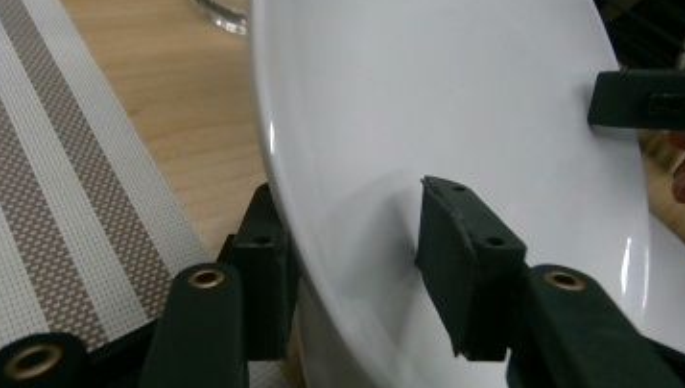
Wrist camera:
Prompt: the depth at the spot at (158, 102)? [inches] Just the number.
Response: 6.7

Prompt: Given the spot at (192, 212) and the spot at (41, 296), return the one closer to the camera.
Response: spot at (41, 296)

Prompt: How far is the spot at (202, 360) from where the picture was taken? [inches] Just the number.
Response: 2.0

